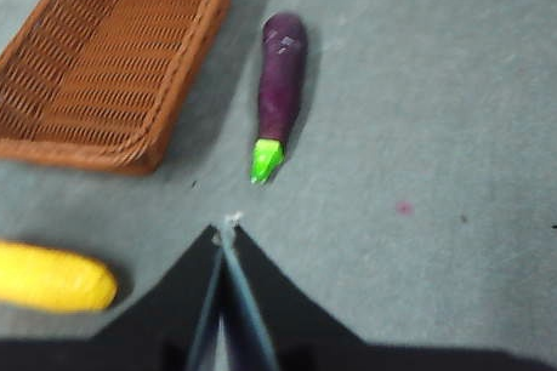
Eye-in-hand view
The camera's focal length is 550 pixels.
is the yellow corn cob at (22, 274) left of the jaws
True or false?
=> True
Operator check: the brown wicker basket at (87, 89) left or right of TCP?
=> Left
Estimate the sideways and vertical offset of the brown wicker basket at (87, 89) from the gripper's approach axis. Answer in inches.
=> Left: 5.4 in, down: 3.2 in
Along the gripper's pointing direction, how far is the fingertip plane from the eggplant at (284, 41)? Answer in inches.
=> 12.9 in
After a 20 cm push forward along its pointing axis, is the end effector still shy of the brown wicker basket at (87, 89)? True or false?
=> True
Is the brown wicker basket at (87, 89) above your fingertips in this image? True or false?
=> True
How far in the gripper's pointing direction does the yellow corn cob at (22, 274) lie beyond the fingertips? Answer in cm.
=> 19.9 cm
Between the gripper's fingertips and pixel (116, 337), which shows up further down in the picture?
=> Pixel (116, 337)
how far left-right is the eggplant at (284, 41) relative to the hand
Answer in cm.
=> Right: 4.5 cm
